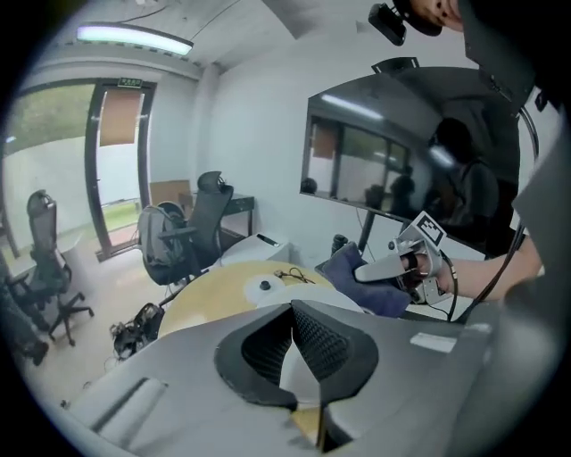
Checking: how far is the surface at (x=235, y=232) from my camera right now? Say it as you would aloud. One hundred sixty-seven centimetres
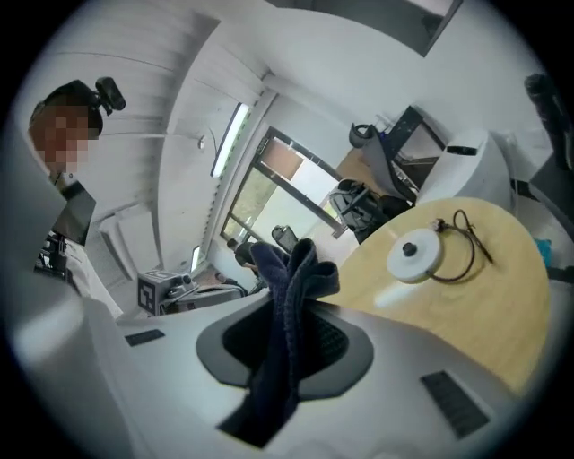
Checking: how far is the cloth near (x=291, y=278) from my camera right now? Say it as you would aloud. Nine centimetres
